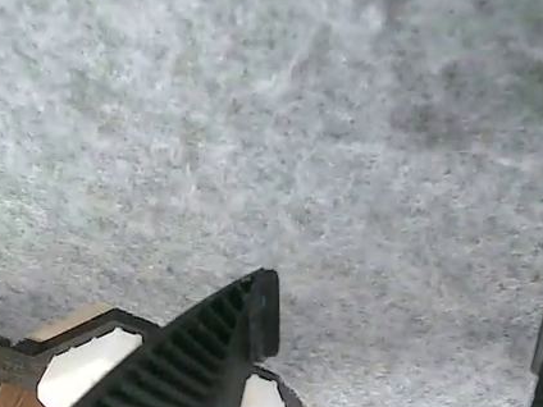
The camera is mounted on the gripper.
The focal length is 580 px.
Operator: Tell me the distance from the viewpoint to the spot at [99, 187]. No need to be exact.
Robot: It's about 18 centimeters away.
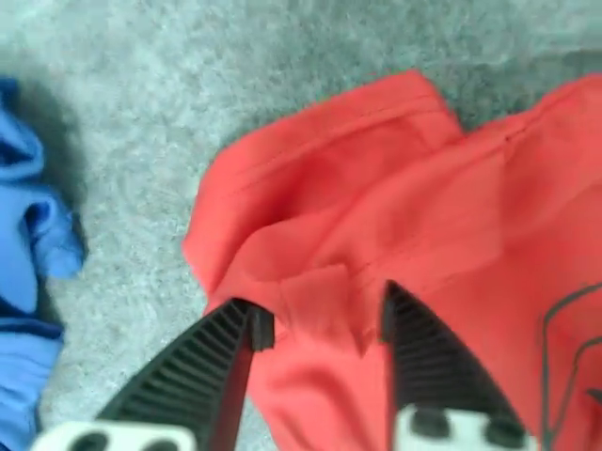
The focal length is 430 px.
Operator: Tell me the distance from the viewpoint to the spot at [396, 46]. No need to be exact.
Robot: It's about 17 centimeters away.
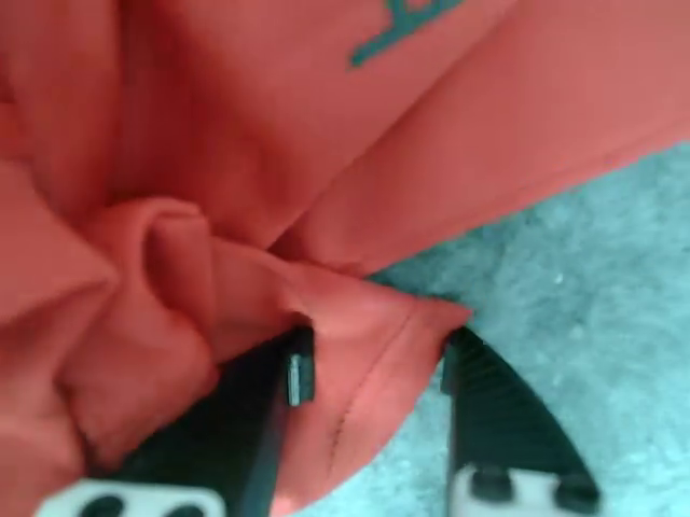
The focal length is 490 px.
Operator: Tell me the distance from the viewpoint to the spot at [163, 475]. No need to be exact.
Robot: It's about 8 centimeters away.
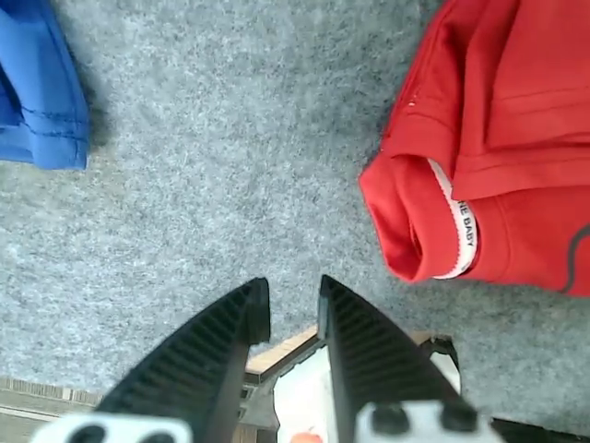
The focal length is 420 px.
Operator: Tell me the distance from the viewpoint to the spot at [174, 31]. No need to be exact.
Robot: It's about 12 centimeters away.
